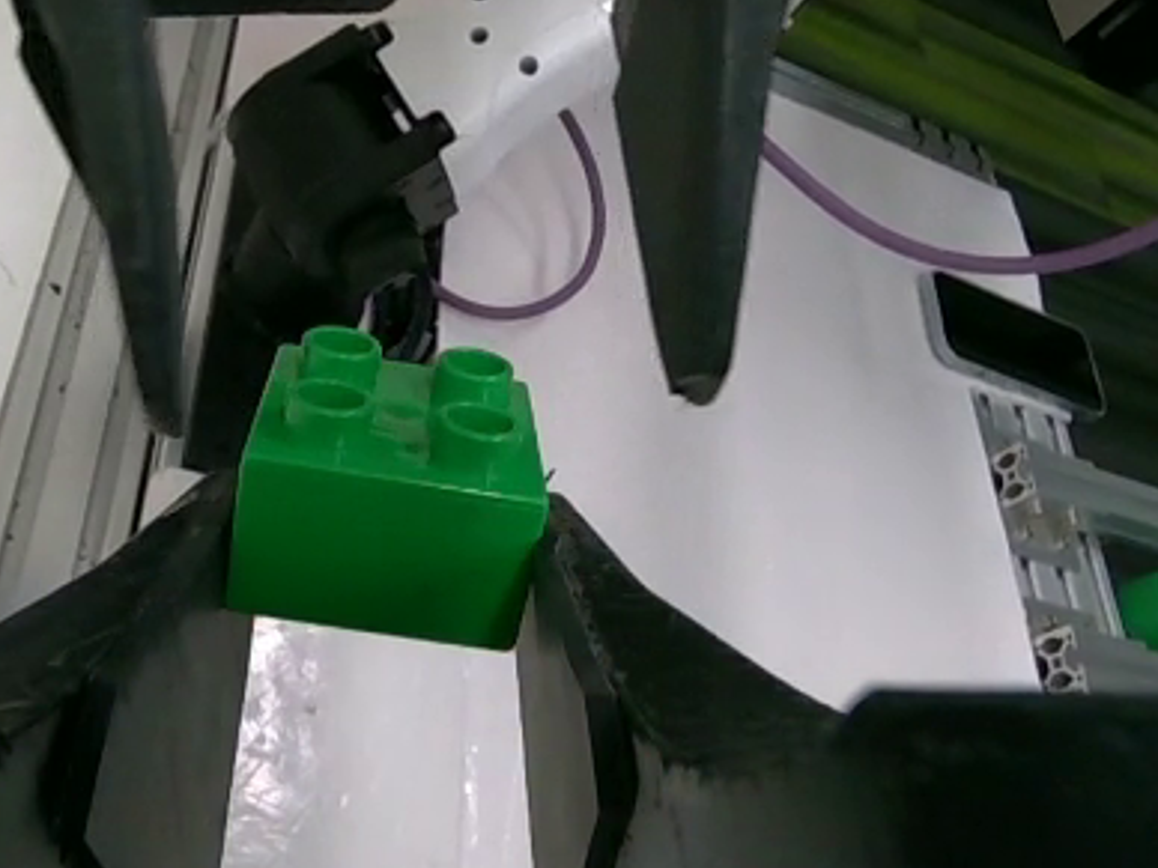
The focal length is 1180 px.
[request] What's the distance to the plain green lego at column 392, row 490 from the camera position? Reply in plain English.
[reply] The depth of the plain green lego at column 392, row 490 is 119 millimeters.
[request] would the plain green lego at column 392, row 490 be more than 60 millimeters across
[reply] no
